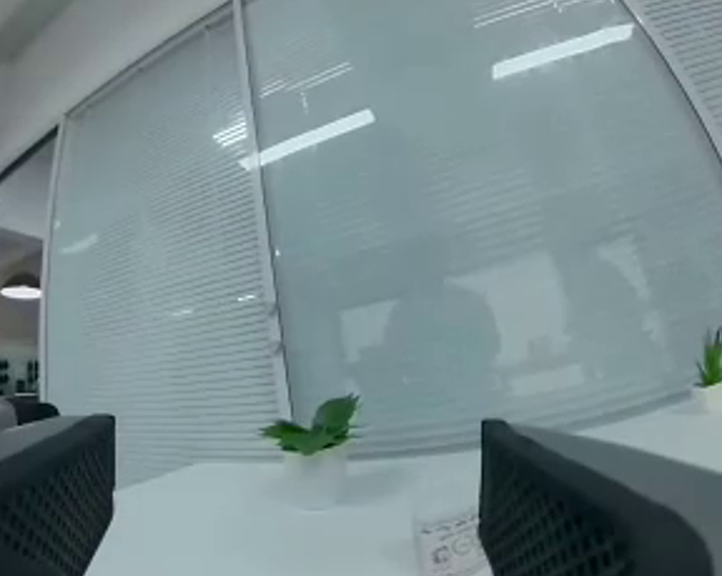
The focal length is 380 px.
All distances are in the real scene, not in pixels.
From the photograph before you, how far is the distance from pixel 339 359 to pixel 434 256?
29.9 centimetres

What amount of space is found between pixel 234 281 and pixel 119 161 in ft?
2.42

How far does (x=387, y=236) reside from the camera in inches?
32.66

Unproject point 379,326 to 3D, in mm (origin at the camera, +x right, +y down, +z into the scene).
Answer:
(40, 83, 815)

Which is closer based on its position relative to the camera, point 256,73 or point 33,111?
point 256,73

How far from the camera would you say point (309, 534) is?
1.464ft

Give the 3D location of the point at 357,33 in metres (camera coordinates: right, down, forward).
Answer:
(0.011, -0.693, 0.907)

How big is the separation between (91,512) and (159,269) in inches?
42.92

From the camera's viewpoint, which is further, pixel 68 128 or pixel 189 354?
pixel 68 128

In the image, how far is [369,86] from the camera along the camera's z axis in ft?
2.89

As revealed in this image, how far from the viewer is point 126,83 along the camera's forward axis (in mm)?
1212

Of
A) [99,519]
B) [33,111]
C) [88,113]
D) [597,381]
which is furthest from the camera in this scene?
[33,111]

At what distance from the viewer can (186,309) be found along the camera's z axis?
0.96m

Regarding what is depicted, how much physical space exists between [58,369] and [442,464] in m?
1.29

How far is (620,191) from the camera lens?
2.261 feet

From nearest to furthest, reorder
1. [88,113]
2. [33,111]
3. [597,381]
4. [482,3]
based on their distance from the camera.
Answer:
1. [597,381]
2. [482,3]
3. [88,113]
4. [33,111]

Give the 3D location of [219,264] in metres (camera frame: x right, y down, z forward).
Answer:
(-0.372, -0.058, 0.952)

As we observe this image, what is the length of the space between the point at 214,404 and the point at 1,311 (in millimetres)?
1685

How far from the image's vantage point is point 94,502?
0.07 metres

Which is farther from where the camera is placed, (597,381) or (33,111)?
(33,111)

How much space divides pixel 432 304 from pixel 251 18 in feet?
3.52

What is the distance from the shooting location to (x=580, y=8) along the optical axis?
72.8 centimetres

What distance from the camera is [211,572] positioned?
34.7 cm
